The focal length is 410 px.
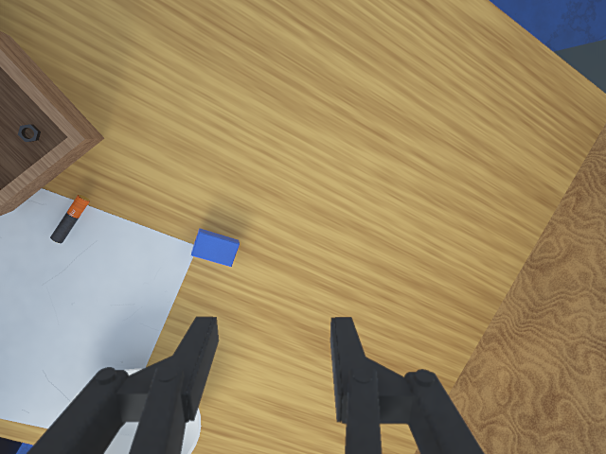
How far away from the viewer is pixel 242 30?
0.36m

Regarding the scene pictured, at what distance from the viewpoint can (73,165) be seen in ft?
1.14

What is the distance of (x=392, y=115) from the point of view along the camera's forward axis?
403mm

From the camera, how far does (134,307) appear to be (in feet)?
1.26

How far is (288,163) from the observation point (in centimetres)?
39.0

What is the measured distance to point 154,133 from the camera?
0.36 metres

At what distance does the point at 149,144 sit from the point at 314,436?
1.171ft

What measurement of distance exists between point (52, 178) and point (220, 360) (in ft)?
0.75

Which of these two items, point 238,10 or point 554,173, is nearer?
point 238,10

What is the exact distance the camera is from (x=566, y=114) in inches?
17.62

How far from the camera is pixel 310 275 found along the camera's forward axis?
42.0 cm

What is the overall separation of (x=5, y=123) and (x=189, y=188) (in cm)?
15.0

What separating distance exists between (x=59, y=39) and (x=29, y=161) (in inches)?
3.95

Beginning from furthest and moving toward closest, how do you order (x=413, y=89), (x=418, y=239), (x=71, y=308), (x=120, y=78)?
(x=418, y=239), (x=413, y=89), (x=71, y=308), (x=120, y=78)

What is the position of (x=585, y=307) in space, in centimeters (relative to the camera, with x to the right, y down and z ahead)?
(26.9, 7.7, 39.3)

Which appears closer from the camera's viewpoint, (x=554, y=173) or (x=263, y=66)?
(x=263, y=66)

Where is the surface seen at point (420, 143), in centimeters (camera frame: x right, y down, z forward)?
(11.9, -8.5, 41.6)

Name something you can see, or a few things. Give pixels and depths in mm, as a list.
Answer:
- battery (69, 218): 346 mm
- block (215, 247): 374 mm
- nut (33, 129): 327 mm
